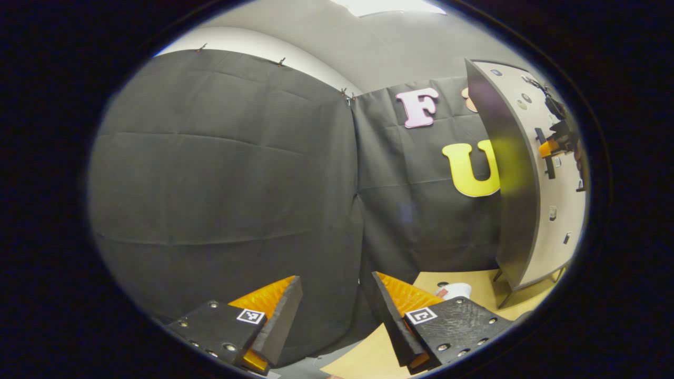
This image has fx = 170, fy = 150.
Question: Quick one: depth of the spot at <234, 115>?
Answer: 555 mm

Question: how far between the spot at <355, 178> and the spot at <234, 115>
Answer: 825 mm

Question: What's the depth to the spot at <363, 67>?
Answer: 2008 mm

